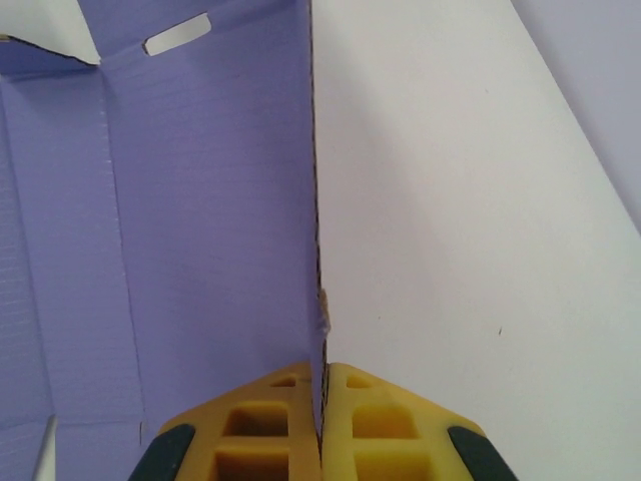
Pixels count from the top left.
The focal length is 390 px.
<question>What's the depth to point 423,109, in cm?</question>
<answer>about 30.9 centimeters</answer>
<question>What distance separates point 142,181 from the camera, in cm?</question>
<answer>about 23.3 centimeters</answer>
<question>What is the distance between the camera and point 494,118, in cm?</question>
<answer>about 34.6 centimeters</answer>
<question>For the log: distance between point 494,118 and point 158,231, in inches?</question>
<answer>about 11.5 inches</answer>
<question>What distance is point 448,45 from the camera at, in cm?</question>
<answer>about 33.8 centimeters</answer>
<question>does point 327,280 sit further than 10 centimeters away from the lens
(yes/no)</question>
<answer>yes</answer>
